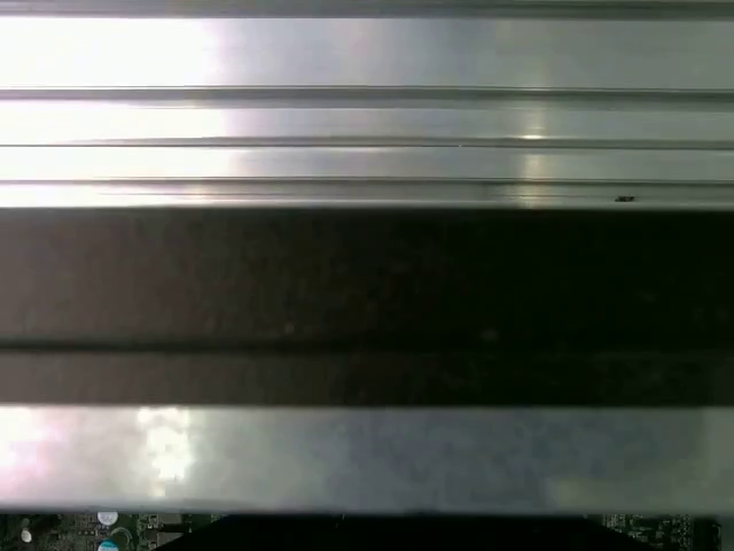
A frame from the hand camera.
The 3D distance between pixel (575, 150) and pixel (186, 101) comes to 17.4 centimetres.
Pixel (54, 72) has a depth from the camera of 19.8 centimetres.
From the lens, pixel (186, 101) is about 20.0 centimetres away.
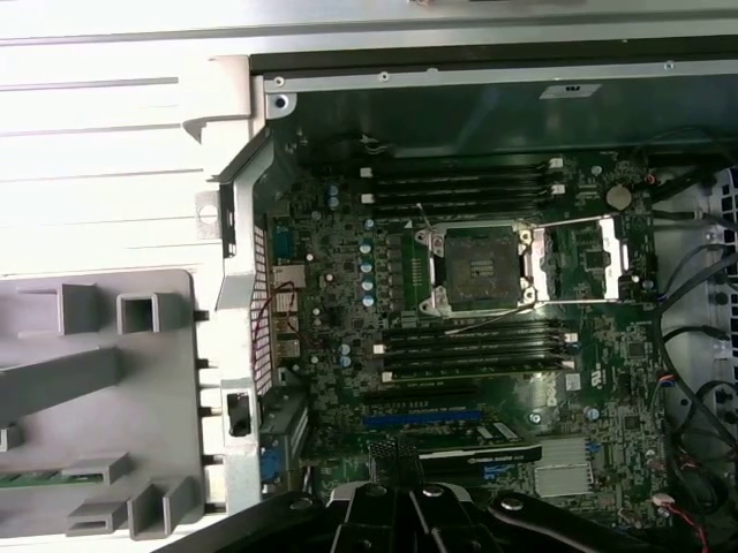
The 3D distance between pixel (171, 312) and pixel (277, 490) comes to 17.7 centimetres.
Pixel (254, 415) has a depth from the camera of 21.0 centimetres.
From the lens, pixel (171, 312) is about 35.8 centimetres away.
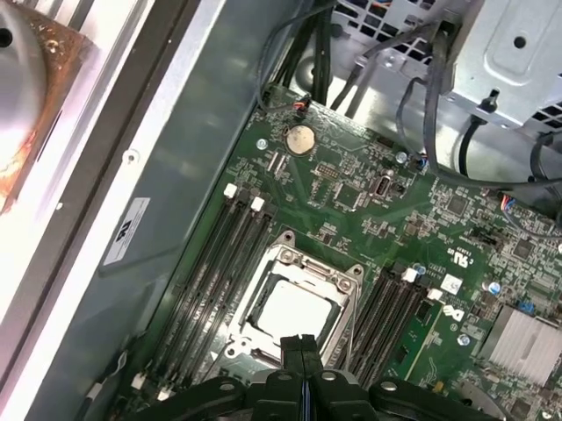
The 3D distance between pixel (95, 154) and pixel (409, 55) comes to 23.6 centimetres.
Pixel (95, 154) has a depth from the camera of 10.1 centimetres.
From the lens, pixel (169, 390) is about 24.1 centimetres away.
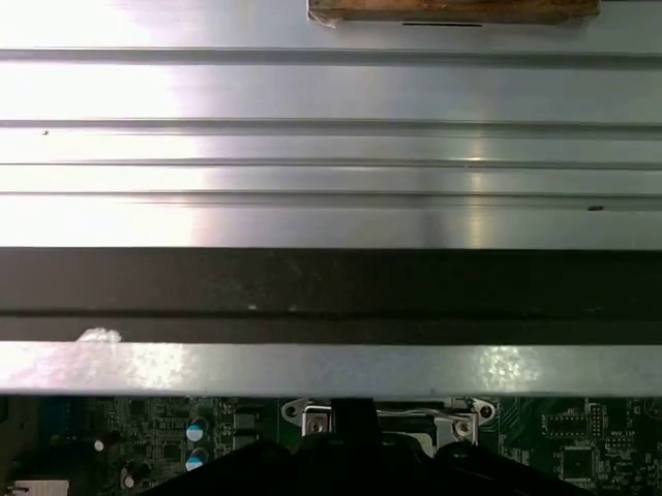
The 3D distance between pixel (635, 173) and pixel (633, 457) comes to 15.1 centimetres.
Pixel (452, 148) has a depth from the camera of 22.7 centimetres.
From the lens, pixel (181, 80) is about 22.5 centimetres away.
